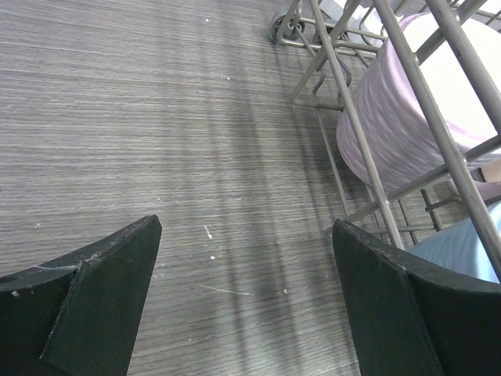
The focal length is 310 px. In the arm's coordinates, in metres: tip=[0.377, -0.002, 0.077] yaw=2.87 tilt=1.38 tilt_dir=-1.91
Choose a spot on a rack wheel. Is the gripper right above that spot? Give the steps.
Rack wheel: pixel (291, 33)
Spot straight below the gripper: (215, 258)
Offset right in the picture ≈ 0.057 m
Offset up in the picture ≈ 0.225 m
Picture right, in the arm's axes = (cos(yaw), sin(yaw)) = (cos(2.87), sin(2.87)) = (-0.963, 0.268)
Picture up, in the arm's axes = (-sin(yaw), cos(yaw)) = (-0.268, -0.963)
Move = offset right × picture right + offset up × picture up = 0.057 × (-0.963, 0.268) + 0.225 × (-0.268, -0.963) = (-0.115, -0.201) m
New position = tip + move = (0.377, -0.002) + (-0.115, -0.201) = (0.262, -0.203) m
Distance to move = √((-0.115)² + (-0.201)²) = 0.232 m
Lined up (within 0.02 m)? 0.232 ≥ 0.02, so no
